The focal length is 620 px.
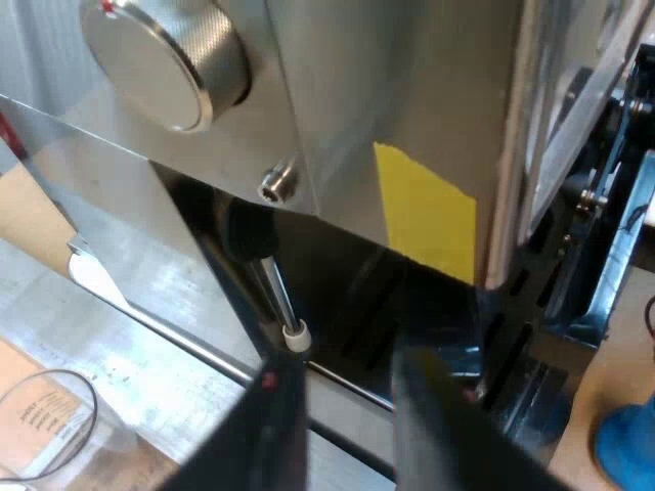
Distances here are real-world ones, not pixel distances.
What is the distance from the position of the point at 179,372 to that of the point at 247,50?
246 mm

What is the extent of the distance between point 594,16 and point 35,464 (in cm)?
27.8

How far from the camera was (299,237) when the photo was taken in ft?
0.936

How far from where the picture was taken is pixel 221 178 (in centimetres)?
19.5

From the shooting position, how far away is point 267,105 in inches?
6.11

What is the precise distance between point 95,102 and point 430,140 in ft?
0.413

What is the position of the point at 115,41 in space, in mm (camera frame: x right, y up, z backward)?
(-50, 50, -142)

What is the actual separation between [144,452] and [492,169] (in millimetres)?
85

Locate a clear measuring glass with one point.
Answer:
(46, 430)

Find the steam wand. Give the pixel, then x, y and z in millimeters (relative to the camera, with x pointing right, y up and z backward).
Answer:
(274,292), at (-27, -14, -279)

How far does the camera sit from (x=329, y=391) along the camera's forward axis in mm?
331

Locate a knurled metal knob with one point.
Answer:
(169, 56)

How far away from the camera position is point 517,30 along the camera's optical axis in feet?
0.337

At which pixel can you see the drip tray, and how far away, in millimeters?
(348, 317), 351 millimeters

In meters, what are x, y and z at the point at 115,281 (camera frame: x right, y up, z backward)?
(-0.127, -0.012, -0.359)

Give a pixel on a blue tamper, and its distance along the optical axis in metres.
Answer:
(626, 450), 0.328 metres

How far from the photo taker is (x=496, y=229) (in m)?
0.140

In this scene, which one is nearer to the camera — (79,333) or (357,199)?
(357,199)

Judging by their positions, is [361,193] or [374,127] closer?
[374,127]

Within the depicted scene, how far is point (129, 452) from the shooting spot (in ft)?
0.989

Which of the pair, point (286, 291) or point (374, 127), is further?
point (286, 291)

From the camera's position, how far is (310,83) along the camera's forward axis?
140mm
